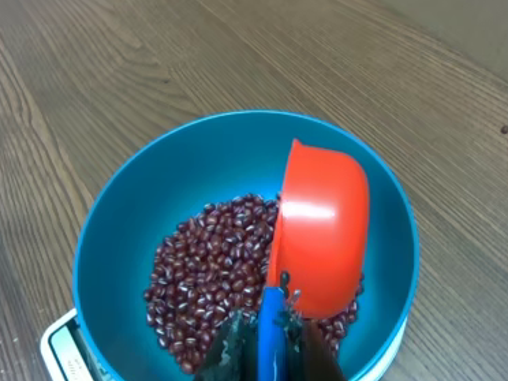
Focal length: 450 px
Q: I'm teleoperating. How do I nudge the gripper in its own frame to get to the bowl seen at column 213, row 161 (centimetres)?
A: left by 4.7, then down by 3.6, then forward by 19.2
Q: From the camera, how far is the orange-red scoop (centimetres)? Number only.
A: 14.6
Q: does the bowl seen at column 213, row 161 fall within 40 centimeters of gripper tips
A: yes
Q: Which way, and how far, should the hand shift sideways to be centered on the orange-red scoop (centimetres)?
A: right by 1.1
